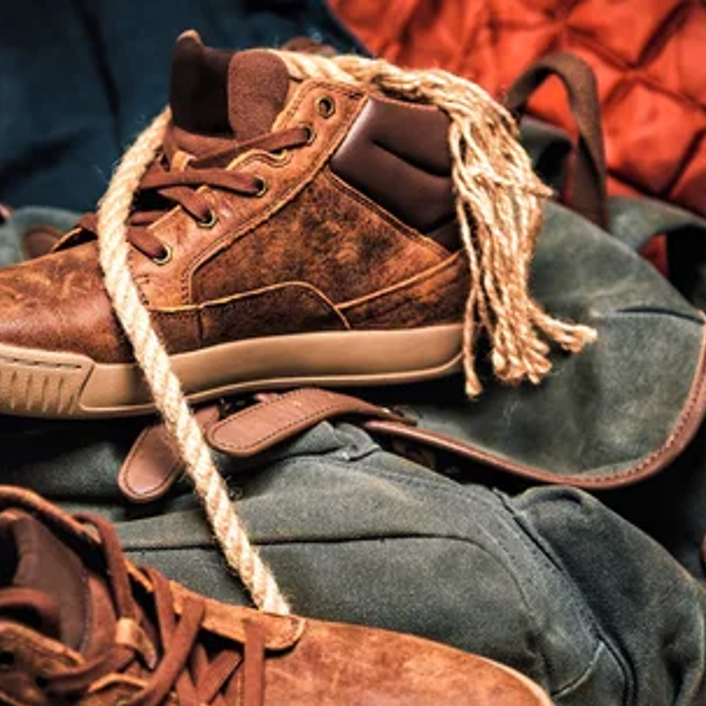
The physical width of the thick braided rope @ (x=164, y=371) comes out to 10 millimetres.
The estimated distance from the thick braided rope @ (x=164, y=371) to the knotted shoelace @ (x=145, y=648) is 127 millimetres.
